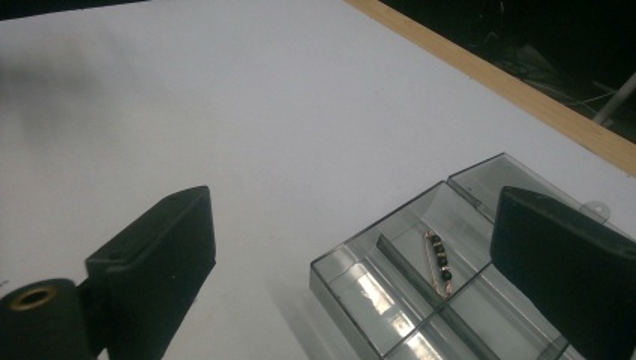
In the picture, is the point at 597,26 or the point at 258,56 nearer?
the point at 258,56

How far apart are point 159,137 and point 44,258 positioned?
13.5 cm

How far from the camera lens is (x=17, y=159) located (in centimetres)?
27.9

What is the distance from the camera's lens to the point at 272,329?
207 millimetres

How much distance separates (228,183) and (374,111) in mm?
181

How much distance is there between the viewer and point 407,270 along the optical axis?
0.23m

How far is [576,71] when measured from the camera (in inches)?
67.87

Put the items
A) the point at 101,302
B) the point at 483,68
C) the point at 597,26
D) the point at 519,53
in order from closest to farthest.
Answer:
the point at 101,302 < the point at 483,68 < the point at 597,26 < the point at 519,53

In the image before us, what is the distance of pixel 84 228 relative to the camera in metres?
0.24

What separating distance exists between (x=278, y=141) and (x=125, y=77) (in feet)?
0.67

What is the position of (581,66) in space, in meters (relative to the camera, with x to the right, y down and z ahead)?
(1.388, -0.595, 1.703)

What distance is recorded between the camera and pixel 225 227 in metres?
0.25

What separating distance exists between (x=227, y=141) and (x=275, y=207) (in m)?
0.09

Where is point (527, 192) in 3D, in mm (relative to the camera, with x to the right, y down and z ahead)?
(55, 3, 85)

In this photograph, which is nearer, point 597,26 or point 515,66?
point 597,26

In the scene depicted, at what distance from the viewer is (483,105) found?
388 millimetres

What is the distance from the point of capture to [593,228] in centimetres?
6.8
